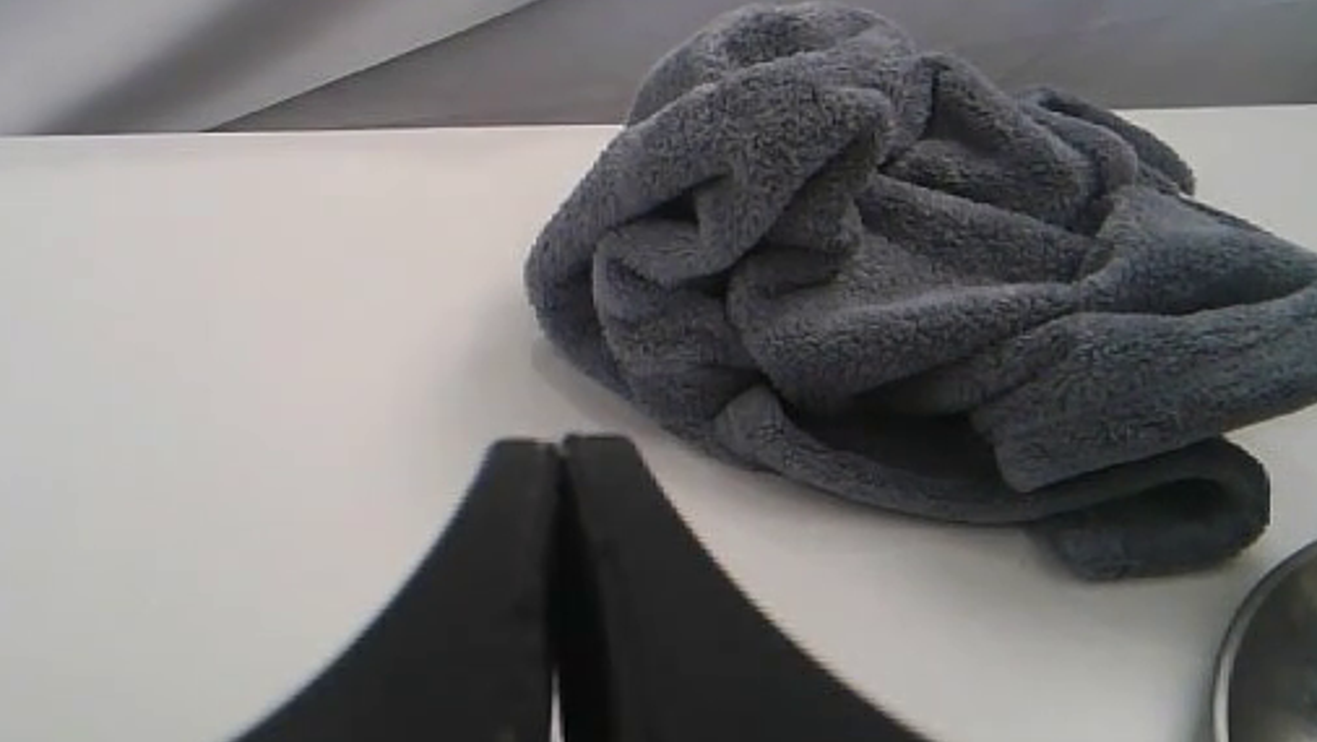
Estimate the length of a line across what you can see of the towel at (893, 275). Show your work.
Actual span ≈ 21.6 cm
Endpoints: (601, 155), (1251, 424)
Span in pixels = √((1251 − 601)² + (424 − 155)²) = 703 px
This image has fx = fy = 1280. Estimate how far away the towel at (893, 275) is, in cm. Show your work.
Depth = focal length × actual span ÷ span in pixels = 1280 × 21.6 ÷ 703 = 39.3 cm
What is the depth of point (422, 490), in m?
0.429
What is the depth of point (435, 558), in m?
0.092
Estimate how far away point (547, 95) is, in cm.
115.4
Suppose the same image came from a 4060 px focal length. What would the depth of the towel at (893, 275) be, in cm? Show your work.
Depth = focal length × actual span ÷ span in pixels = 4060 × 21.6 ÷ 703 = 124.7 cm
